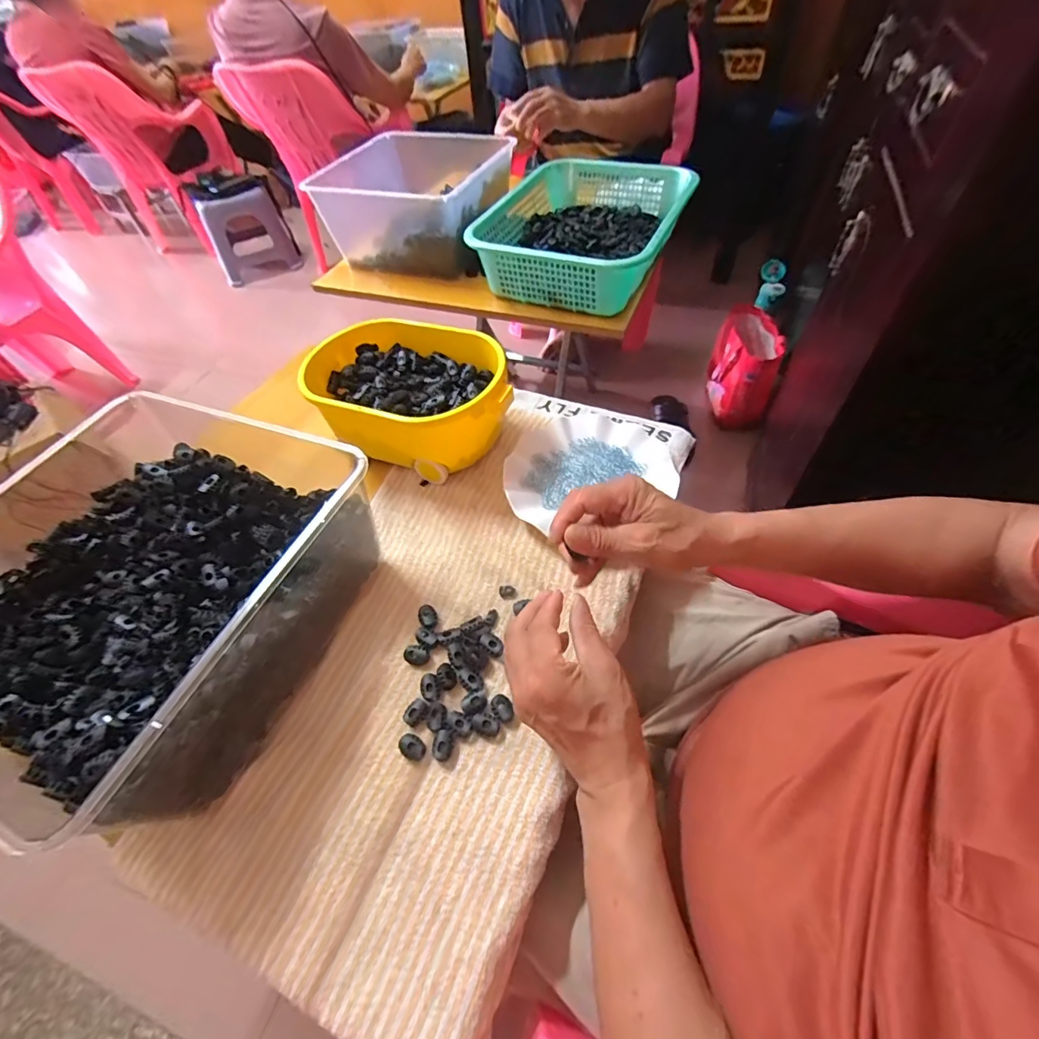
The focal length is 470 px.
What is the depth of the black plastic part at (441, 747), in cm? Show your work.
Opposite edges: (445, 728), (441, 762)
True span ≈ 2.8 cm
Apparent span = √((445 - 441)² + (762 - 728)²) = 34 px
Depth = focal length · true span / apparent span = 470 · 2.8 / 34 = 38.7 cm
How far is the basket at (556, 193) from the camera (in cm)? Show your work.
Opposite edges: (464, 232), (673, 231)
True span ≈ 36.2 cm
Apparent span = √((673 - 464)² + (232 - 231)²) = 209 px
Depth = focal length · true span / apparent span = 470 · 36.2 / 209 = 81.4 cm
